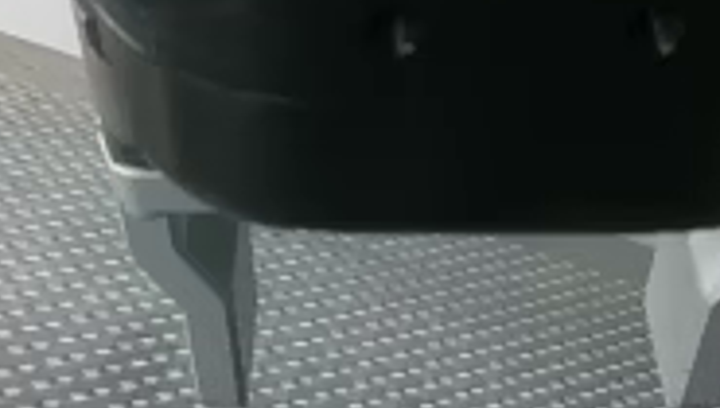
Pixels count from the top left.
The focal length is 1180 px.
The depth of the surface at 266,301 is 713 mm.
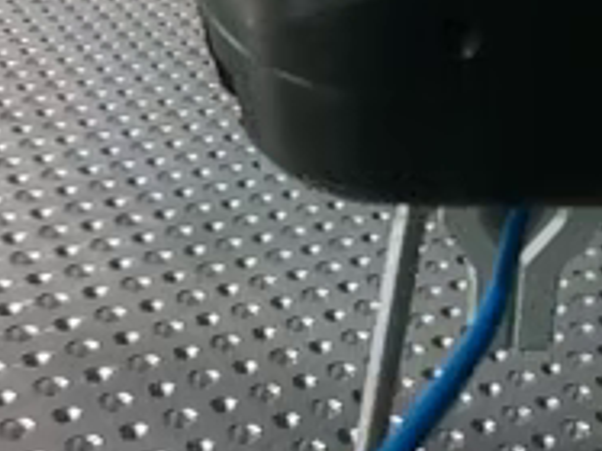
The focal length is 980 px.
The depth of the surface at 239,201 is 418 mm.
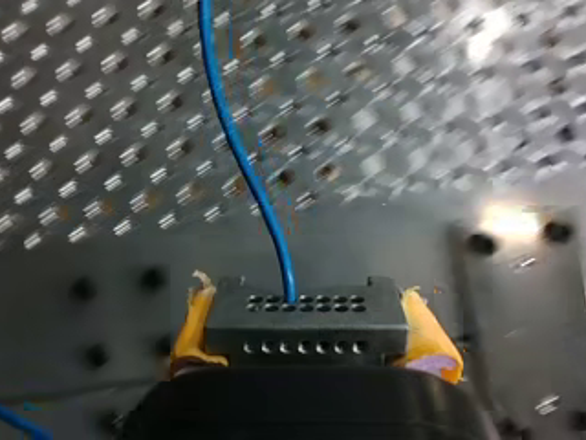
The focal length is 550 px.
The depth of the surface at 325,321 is 111 mm.
